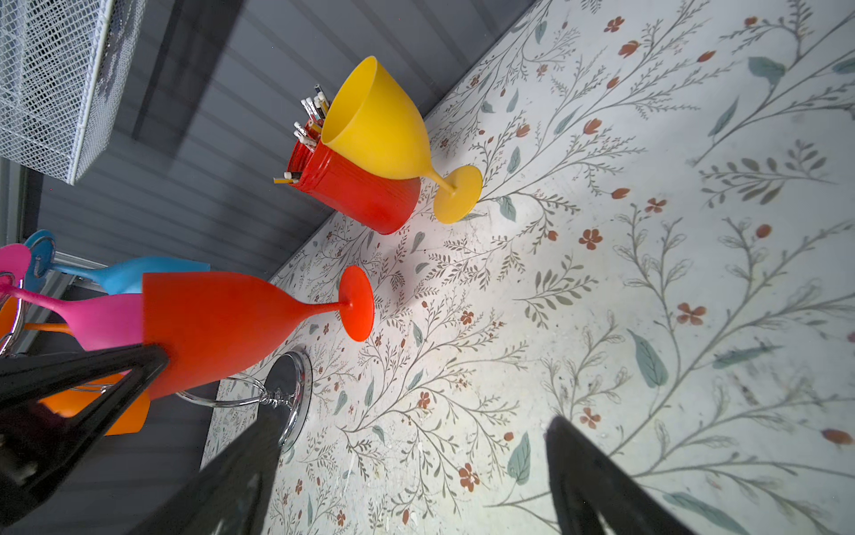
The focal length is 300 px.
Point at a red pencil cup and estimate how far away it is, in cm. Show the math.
Location: (372, 199)
Edges: (288, 164), (412, 210)
Apparent size = sqrt((412 - 288)**2 + (210 - 164)**2) = 132 px
True size ~ 17.9 cm
Distance from the camera = focal length * true size / apparent size = 300 * 17.9 / 132 = 40.7 cm
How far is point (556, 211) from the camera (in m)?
0.27
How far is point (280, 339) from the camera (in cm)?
25.4
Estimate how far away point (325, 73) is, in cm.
46.6
